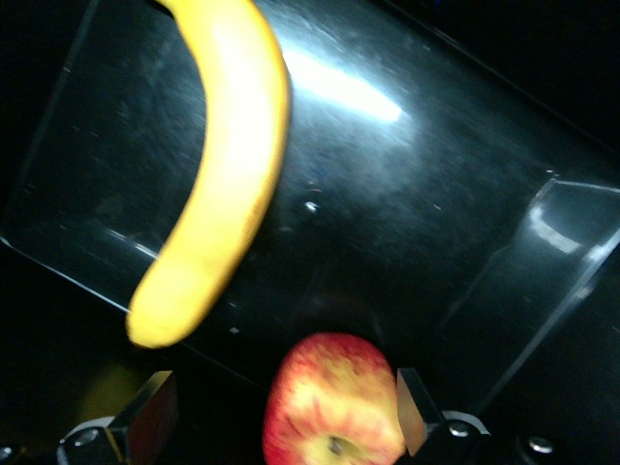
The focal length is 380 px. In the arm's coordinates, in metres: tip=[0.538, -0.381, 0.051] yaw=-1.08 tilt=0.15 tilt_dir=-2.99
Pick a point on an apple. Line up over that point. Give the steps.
Apple: pixel (330, 412)
Where the gripper would land: (294, 353)
Gap right in the image ≈ 0.018 m
Gap up in the image ≈ -0.012 m
Image right, in the arm's axes = (cos(yaw), sin(yaw)) = (cos(-1.08), sin(-1.08)) = (0.471, -0.882)
Image up, in the arm's axes = (-sin(yaw), cos(yaw)) = (0.882, 0.471)
Move = gap right · image right + gap up · image up = 0.018 · (0.471, -0.882) + (-0.012) · (0.882, 0.471) = (-0.002, -0.022) m
Goal = tip + move = (0.538, -0.381) + (-0.002, -0.022) = (0.536, -0.403) m
Distance to move = √((-0.002)² + (-0.022)²) = 0.022 m
Lined up to begin with (within 0.02 m)? 0.022 ≥ 0.02, so no
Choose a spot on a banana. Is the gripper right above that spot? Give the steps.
Banana: pixel (229, 38)
Where the gripper would land: (294, 353)
Gap right in the image ≈ -0.022 m
Gap up in the image ≈ 0.143 m
Image right, in the arm's axes = (cos(yaw), sin(yaw)) = (cos(-1.08), sin(-1.08)) = (0.471, -0.882)
Image up, in the arm's axes = (-sin(yaw), cos(yaw)) = (0.882, 0.471)
Move = gap right · image right + gap up · image up = -0.022 · (0.471, -0.882) + 0.143 · (0.882, 0.471) = (0.116, 0.087) m
Goal = tip + move = (0.538, -0.381) + (0.116, 0.087) = (0.654, -0.294) m
Distance to move = √(0.116² + 0.087²) = 0.145 m
Lined up (within 0.02 m)? 0.145 ≥ 0.02, so no
